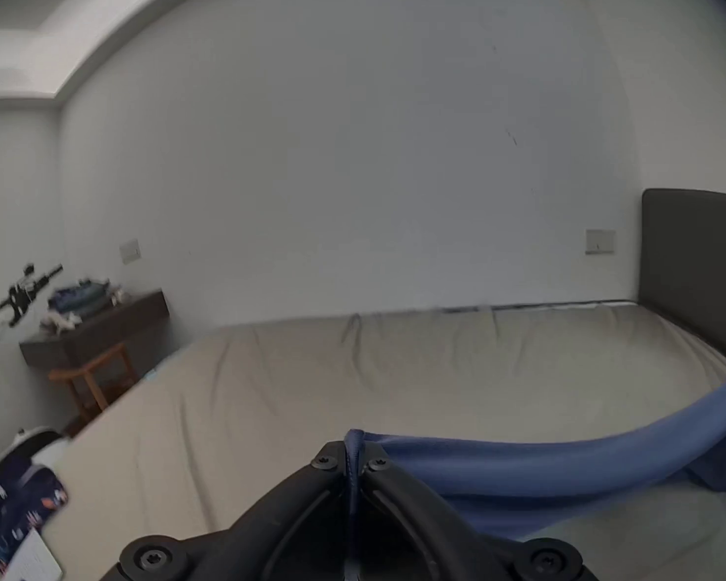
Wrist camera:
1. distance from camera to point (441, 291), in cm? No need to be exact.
101
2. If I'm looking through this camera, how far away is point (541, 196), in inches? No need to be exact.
34
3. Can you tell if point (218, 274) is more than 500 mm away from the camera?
yes
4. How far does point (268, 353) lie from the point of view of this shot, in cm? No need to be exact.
84
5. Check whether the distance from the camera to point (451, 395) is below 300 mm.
no
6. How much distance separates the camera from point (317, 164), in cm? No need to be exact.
94
